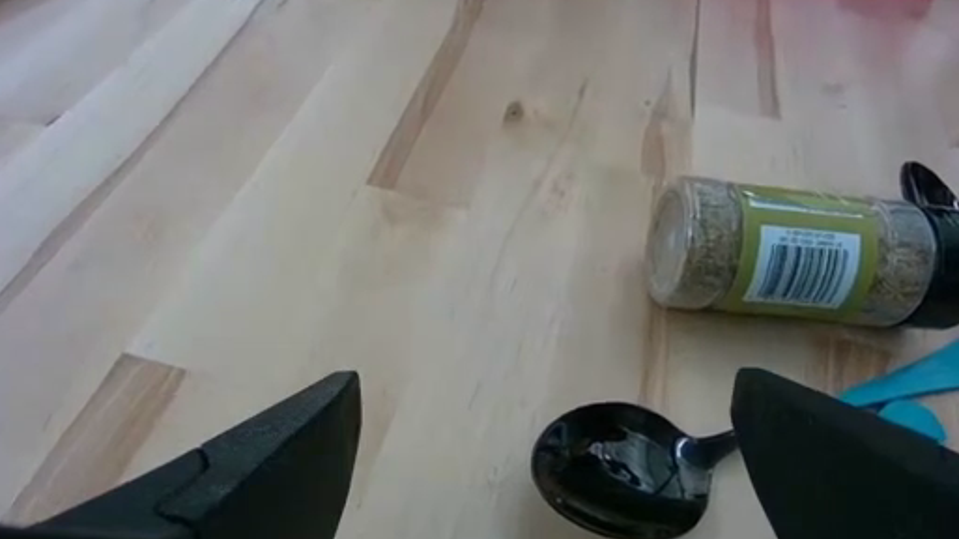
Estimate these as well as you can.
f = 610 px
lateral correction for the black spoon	right
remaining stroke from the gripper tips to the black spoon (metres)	0.034
